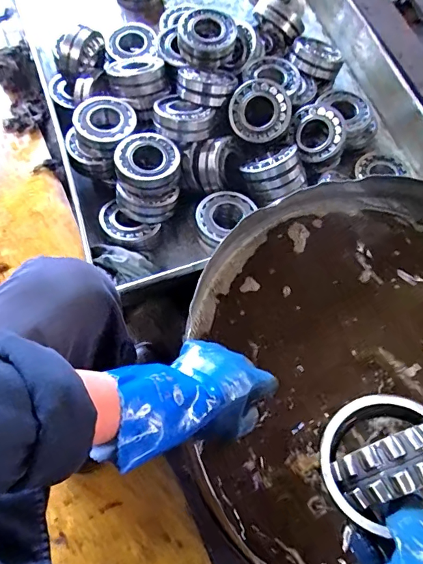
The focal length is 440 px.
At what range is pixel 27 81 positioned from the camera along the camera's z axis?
1115 mm

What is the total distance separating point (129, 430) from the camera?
1.164 feet

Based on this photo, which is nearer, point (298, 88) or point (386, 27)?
point (298, 88)

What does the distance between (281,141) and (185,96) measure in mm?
202

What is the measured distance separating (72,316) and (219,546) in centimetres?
53.9

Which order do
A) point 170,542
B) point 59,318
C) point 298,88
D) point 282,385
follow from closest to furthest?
point 59,318 < point 282,385 < point 170,542 < point 298,88

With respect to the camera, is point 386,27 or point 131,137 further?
point 386,27

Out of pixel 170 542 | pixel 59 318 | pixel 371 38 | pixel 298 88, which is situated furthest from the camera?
pixel 371 38

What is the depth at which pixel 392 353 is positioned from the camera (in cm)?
58.6

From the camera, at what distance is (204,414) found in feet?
1.34

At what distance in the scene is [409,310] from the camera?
0.61m

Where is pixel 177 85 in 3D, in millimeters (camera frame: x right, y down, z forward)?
(-66, -377, 841)

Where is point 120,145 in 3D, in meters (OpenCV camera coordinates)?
(-0.160, -0.240, 0.769)

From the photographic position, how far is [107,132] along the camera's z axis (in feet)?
2.62

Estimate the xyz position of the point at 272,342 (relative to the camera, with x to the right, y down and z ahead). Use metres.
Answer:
(0.083, 0.083, 0.595)

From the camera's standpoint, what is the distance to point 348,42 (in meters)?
1.05

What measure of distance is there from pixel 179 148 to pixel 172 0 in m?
0.61

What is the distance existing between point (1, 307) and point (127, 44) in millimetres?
780

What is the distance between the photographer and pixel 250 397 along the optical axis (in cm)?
44.9

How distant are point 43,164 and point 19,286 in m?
0.70

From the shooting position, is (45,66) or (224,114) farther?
(45,66)

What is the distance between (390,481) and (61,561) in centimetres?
62.8

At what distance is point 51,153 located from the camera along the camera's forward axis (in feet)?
3.52
